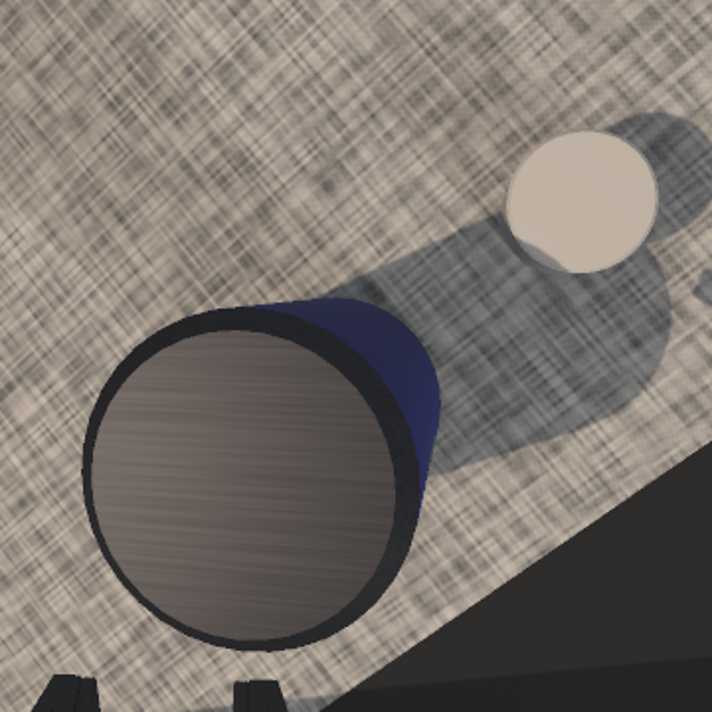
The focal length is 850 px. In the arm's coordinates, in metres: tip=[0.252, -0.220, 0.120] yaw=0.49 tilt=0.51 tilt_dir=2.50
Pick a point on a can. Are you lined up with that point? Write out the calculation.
Can: at (264, 467)
Spot straight below the gripper: (290, 527)
Gap right in the picture ≈ -0.005 m
Gap up in the picture ≈ 0.010 m
Picture right, in the arm's axes = (cos(yaw), sin(yaw)) = (cos(0.49), sin(0.49)) = (0.882, 0.471)
Picture up, in the arm's axes = (-sin(yaw), cos(yaw)) = (-0.471, 0.882)
Move = gap right × picture right + gap up × picture up = -0.005 × (0.882, 0.471) + 0.010 × (-0.471, 0.882) = (-0.009, 0.006) m
Target = tip + move = (0.252, -0.220) + (-0.009, 0.006) = (0.243, -0.214) m
Length of the move = √((-0.009)² + 0.006²) = 0.011 m
Lined up (within 0.02 m)? 0.011 < 0.02, so yes
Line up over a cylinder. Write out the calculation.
Cylinder: at (580, 202)
Spot straight below the gripper: (290, 527)
Gap right in the picture ≈ 0.056 m
Gap up in the picture ≈ 0.064 m
Picture right, in the arm's axes = (cos(yaw), sin(yaw)) = (cos(0.49), sin(0.49)) = (0.882, 0.471)
Picture up, in the arm's axes = (-sin(yaw), cos(yaw)) = (-0.471, 0.882)
Move = gap right × picture right + gap up × picture up = 0.056 × (0.882, 0.471) + 0.064 × (-0.471, 0.882) = (0.019, 0.083) m
Target = tip + move = (0.252, -0.220) + (0.019, 0.083) = (0.271, -0.137) m
Length of the move = √(0.019² + 0.083²) = 0.085 m
Lined up before the move (within 0.02 m)? 0.085 ≥ 0.02, so no
